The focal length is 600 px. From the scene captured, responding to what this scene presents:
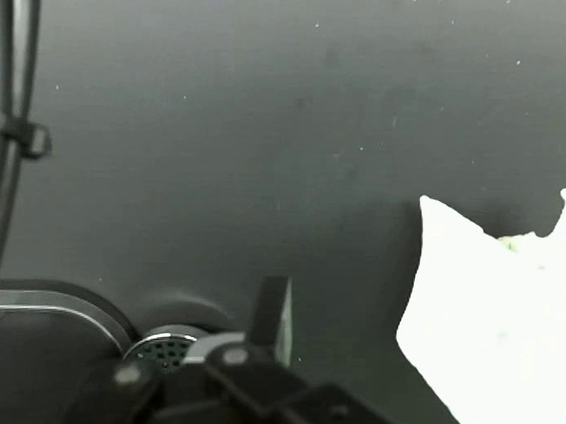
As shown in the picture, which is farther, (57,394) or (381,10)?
(57,394)

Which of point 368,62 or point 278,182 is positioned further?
point 278,182

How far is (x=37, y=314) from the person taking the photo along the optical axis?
47.4 centimetres

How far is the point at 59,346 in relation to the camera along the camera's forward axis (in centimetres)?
46.5

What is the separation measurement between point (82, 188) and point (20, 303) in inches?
4.09

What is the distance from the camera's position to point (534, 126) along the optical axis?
0.410 metres

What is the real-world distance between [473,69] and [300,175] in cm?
14.1

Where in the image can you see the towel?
(513, 329)

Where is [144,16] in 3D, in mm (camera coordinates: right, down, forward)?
(-90, -128, 413)

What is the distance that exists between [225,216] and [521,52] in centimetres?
23.7

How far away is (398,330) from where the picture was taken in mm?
474

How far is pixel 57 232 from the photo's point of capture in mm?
469

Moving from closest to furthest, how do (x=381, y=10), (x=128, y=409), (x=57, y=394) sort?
(x=128, y=409) < (x=381, y=10) < (x=57, y=394)

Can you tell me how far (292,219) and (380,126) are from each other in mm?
94

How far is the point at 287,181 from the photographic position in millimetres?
439

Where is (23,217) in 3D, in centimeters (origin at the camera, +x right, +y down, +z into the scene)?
(-19.1, 0.5, 46.8)

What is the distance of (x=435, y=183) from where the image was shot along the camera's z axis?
1.410 feet

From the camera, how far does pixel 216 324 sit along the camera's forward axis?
483 millimetres
